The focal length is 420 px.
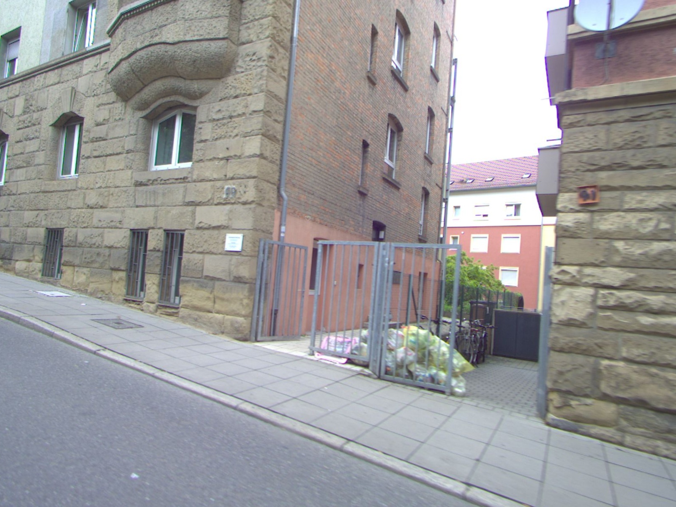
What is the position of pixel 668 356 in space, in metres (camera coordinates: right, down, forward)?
(3.51, 1.05, 4.56)

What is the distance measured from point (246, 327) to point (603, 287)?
5380mm

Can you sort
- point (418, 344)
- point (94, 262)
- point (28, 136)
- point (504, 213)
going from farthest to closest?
point (504, 213)
point (28, 136)
point (94, 262)
point (418, 344)

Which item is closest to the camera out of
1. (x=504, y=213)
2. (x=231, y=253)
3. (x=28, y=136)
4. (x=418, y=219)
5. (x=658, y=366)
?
(x=658, y=366)

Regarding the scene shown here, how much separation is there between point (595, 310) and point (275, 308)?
17.0ft

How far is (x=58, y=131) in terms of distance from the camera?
11459 mm

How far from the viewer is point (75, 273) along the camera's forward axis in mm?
10024

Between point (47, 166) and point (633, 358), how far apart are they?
13.5 m

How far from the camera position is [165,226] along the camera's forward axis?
28.2 feet

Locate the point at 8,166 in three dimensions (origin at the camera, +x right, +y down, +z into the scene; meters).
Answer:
(-10.01, -2.54, 12.30)

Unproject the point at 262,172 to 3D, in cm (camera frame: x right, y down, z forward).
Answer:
(-140, -143, 768)

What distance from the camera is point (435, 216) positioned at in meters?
18.0

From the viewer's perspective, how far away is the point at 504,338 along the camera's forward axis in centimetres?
1547

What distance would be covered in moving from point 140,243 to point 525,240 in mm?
35342

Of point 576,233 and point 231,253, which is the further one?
point 231,253

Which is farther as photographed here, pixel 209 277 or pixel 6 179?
pixel 6 179

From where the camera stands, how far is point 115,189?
9.60 metres

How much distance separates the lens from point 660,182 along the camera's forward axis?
475cm

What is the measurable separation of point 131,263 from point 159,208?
1.52 m

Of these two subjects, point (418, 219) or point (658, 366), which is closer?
point (658, 366)

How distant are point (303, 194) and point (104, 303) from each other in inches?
198

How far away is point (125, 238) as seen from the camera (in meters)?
9.21

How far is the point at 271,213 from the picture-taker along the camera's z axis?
7940mm
